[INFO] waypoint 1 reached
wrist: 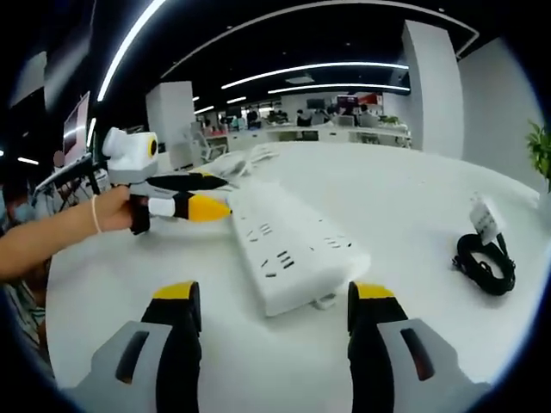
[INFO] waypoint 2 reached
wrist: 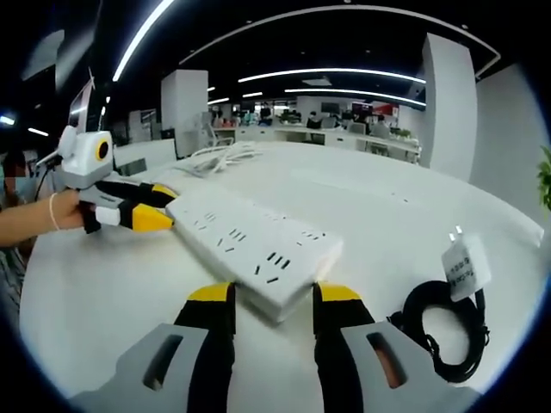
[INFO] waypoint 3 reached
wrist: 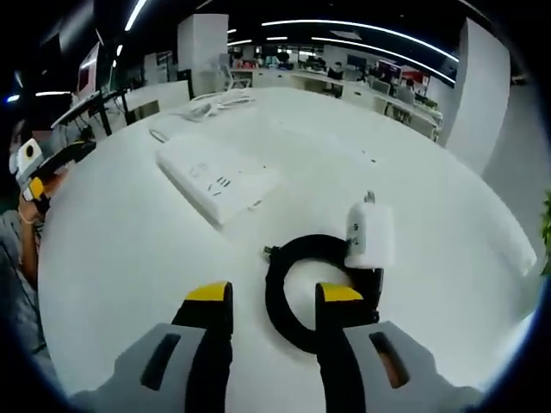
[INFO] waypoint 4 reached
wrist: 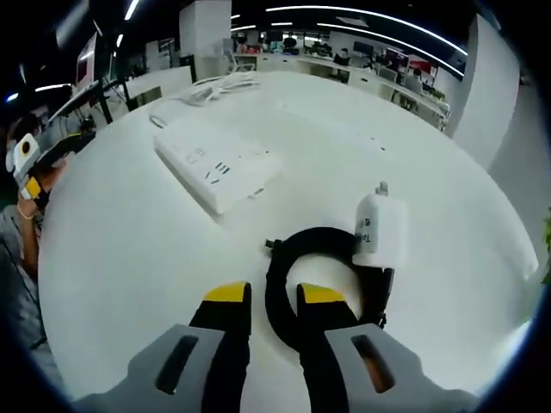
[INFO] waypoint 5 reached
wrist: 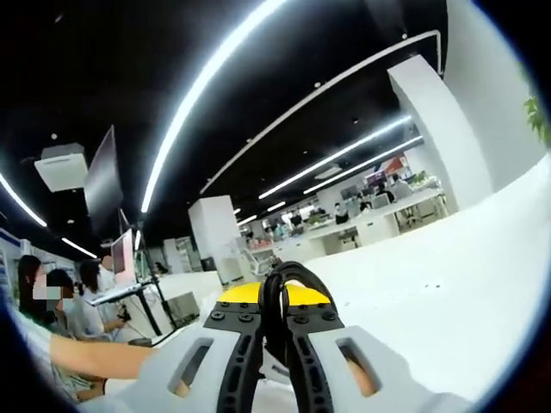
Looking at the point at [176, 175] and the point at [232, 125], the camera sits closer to the point at [232, 125].
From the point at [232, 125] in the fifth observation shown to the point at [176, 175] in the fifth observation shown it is sixty-nine inches.
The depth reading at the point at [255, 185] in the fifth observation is one hundred ninety-two inches.
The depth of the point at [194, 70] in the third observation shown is one hundred nineteen inches.
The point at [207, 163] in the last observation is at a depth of one hundred forty inches.
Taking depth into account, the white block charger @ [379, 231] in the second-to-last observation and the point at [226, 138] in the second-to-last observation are eight inches apart.
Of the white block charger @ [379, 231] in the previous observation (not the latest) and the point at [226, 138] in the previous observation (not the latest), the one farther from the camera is the point at [226, 138] in the previous observation (not the latest).
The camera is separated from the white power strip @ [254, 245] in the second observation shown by six inches.
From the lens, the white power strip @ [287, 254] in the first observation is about five inches away.
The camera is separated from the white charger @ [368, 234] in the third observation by five inches.
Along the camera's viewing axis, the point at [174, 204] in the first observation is seven inches out.
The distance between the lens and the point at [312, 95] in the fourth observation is eighteen inches.
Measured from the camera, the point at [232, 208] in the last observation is two hundred one inches away.
